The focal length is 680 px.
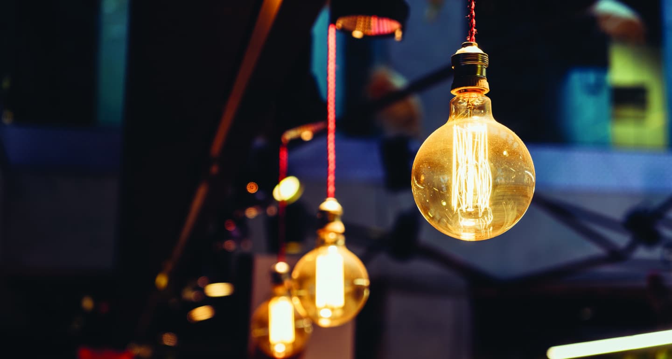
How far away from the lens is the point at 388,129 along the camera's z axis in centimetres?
796

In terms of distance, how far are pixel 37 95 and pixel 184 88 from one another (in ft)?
19.2

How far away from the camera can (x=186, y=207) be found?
12.3ft

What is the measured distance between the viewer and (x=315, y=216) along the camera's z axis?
21.7 ft

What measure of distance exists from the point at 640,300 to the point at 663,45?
331 cm

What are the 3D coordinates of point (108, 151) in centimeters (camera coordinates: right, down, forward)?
(-251, -31, 744)

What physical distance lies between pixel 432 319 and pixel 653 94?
168 inches

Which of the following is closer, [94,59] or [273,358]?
[273,358]

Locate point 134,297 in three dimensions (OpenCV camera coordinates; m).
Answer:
(-1.66, 0.97, 5.58)

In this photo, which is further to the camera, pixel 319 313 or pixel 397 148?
pixel 397 148

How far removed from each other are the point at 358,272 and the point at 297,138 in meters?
1.11

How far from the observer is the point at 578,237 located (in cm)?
807

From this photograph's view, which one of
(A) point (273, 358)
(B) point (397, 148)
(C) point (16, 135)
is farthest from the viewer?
(C) point (16, 135)

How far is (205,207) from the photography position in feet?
12.3

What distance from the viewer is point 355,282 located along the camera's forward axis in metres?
2.02

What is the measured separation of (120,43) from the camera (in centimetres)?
786

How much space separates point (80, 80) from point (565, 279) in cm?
608

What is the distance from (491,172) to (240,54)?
4.21ft

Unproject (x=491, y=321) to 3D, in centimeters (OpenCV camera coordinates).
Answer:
(192, 176, 837)

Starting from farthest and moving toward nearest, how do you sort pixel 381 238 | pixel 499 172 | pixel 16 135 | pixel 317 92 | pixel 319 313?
pixel 16 135 > pixel 381 238 > pixel 317 92 > pixel 319 313 > pixel 499 172

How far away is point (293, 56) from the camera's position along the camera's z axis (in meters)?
2.13

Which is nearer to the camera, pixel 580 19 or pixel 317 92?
pixel 317 92

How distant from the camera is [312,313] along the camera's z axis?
2062 mm
